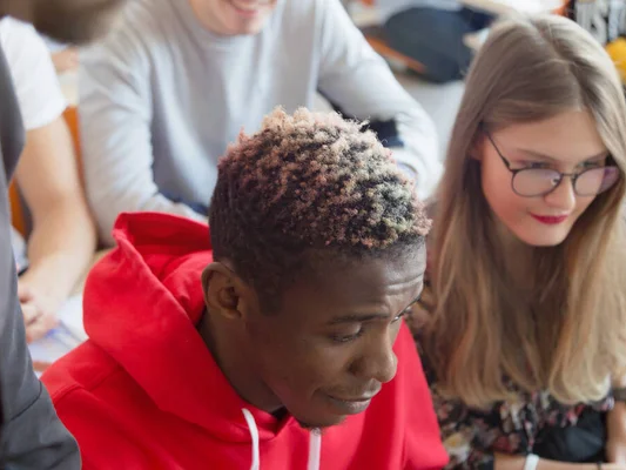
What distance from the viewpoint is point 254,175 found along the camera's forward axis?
0.67 metres

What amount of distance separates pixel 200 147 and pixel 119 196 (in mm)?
261

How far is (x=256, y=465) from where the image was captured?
81cm

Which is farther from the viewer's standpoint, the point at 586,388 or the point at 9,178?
the point at 586,388

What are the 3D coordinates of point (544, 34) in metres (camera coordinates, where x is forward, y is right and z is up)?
(1.07, 0.36, 0.31)

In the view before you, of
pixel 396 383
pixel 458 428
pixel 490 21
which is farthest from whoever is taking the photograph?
pixel 490 21

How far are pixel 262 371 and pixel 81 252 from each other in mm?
675

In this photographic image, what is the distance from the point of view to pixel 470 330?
117cm

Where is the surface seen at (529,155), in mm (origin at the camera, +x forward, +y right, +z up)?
(1053, 334, 123)

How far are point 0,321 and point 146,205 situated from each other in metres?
0.86

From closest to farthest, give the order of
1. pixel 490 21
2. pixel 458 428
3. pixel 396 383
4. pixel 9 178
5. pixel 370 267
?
pixel 9 178 < pixel 370 267 < pixel 396 383 < pixel 458 428 < pixel 490 21

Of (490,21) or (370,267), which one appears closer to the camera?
(370,267)

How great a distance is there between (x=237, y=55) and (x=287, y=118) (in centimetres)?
81

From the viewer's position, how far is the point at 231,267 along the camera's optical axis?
70 cm

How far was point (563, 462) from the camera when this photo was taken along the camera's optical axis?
124cm

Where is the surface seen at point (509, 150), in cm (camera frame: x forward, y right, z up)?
(107, 31, 13)

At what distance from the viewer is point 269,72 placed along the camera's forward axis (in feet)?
5.03

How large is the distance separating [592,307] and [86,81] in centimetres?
104

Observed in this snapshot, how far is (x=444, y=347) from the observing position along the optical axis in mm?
1205

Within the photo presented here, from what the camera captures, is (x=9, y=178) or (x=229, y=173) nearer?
(x=9, y=178)

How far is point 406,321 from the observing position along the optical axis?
118 centimetres

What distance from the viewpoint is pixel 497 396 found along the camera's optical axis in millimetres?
1193

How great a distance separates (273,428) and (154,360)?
180mm
